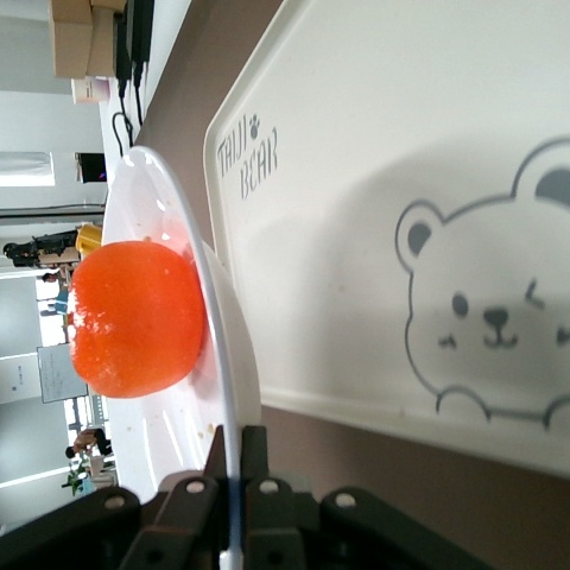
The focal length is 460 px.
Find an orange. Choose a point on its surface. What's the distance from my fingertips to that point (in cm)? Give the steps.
Where the fingertips would meet: at (244, 454), depth ≈ 16.4 cm
Orange: at (135, 299), depth ≈ 19.2 cm
Ahead = object depth − fingertip depth = 19.2 − 16.4 = 2.8 cm
Right of the fingertips ≈ -4.7 cm
Down from the fingertips ≈ -5.4 cm
Total distance = √(ahead² + right² + down²) = √(2.8² + (-4.7)² + (-5.4)²) = 7.7 cm
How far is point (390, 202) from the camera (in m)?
0.234
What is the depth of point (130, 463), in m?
0.270
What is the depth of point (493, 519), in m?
0.199
